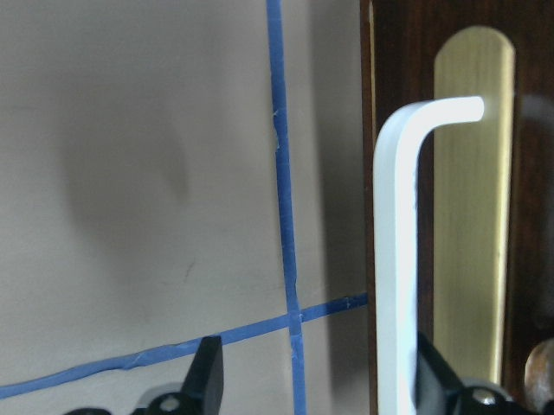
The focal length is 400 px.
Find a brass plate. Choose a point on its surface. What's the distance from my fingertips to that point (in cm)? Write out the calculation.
Where the fingertips would meet: pixel (310, 352), depth: about 16.0 cm
Brass plate: pixel (473, 62), depth: about 15.0 cm
Ahead = object depth - fingertip depth = 15.0 - 16.0 = -1.0 cm
Right of the fingertips: about 6.1 cm
Down from the fingertips: about -11.3 cm
Total distance = sqrt(ahead^2 + right^2 + down^2) = sqrt((-1.0)^2 + 6.1^2 + (-11.3)^2) = 12.9 cm
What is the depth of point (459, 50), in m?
0.15
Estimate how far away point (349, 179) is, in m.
0.29
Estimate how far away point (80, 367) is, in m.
0.24
